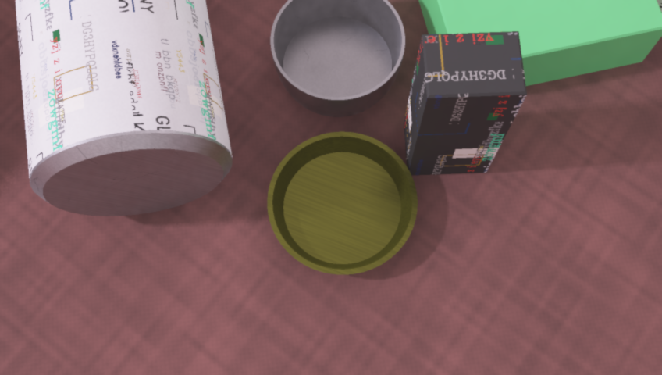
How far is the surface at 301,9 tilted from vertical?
6°.
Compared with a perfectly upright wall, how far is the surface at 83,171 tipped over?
0°.
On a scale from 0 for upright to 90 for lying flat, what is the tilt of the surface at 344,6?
10°.
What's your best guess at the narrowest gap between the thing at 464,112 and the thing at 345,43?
1.2 centimetres.
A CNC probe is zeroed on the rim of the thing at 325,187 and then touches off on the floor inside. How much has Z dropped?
0.8 centimetres.
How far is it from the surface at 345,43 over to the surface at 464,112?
9.6 centimetres.
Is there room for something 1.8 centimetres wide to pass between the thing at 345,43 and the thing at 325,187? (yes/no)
No.
